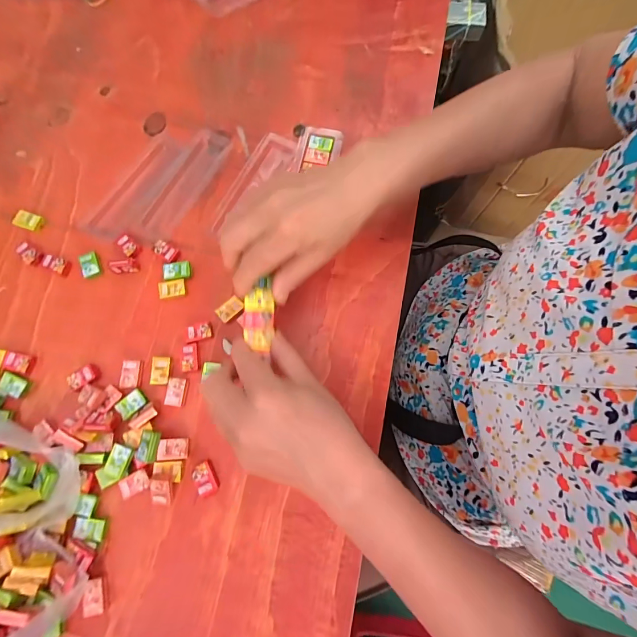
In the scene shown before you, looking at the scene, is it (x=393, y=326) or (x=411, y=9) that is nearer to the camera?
(x=393, y=326)

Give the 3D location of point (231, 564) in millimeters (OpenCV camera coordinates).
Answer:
(-72, 205, 284)

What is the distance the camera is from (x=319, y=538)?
0.949 ft

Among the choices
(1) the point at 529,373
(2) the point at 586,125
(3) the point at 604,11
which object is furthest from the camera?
(3) the point at 604,11

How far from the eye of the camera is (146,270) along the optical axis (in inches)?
13.60

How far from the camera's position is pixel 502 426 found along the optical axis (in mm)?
237

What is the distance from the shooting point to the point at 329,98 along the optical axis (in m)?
0.39

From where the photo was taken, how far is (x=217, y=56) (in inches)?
16.00

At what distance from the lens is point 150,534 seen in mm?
291

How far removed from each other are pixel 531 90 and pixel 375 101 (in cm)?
17.5

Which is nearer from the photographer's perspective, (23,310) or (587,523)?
(587,523)

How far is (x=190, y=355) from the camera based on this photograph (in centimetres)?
31.9

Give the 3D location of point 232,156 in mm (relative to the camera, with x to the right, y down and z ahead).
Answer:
(-95, -179, 375)

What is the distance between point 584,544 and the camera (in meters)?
0.18

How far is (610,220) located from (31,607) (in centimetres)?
48.6

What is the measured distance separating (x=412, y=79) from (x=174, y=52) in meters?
0.29

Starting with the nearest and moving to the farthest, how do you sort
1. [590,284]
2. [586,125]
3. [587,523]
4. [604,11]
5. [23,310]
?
[587,523]
[590,284]
[586,125]
[23,310]
[604,11]

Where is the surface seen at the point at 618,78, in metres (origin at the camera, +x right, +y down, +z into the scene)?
(0.199, -0.159, 0.226)

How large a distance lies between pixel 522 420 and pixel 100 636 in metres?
0.36

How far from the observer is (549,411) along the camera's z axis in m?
0.21

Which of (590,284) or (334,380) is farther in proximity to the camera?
(334,380)

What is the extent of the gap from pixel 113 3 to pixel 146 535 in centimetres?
60.8

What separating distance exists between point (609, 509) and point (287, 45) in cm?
52.3
